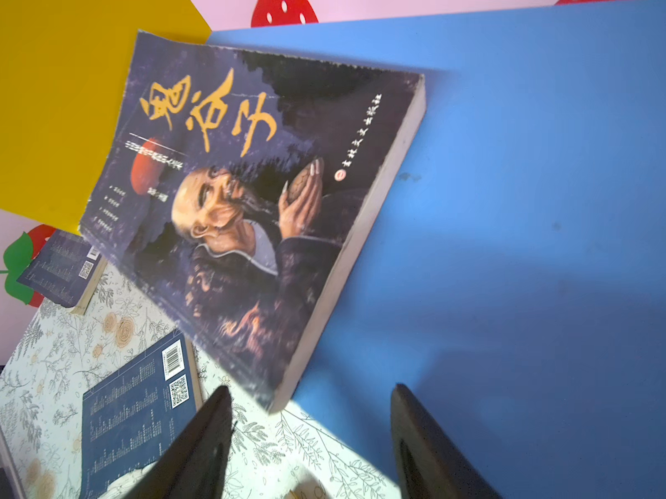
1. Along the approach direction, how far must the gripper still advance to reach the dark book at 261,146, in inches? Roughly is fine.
Still 4 inches.
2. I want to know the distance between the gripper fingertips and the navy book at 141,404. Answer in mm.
It's 331 millimeters.
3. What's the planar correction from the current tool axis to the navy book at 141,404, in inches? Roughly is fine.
You'd move 8 inches left and 9 inches down.
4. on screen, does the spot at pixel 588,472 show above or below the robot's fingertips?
In the picture, the spot at pixel 588,472 is below the robot's fingertips.
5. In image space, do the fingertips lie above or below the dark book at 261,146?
In the image, the fingertips are below the dark book at 261,146.
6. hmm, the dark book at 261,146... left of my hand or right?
Left, judging by the image.
